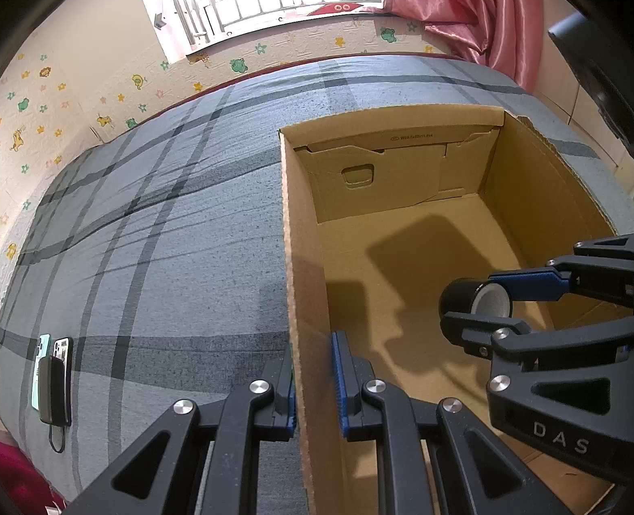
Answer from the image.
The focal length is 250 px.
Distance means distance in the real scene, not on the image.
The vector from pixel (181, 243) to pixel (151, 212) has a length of 136 millimetres.
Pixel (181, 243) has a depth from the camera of 291 millimetres.
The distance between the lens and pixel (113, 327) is 231 millimetres.
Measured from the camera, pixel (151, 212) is 354 millimetres away.
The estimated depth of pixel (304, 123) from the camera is 176 millimetres.
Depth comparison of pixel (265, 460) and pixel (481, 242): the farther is pixel (481, 242).
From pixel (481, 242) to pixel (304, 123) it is 199 millimetres.
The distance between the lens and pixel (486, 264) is 198 millimetres.
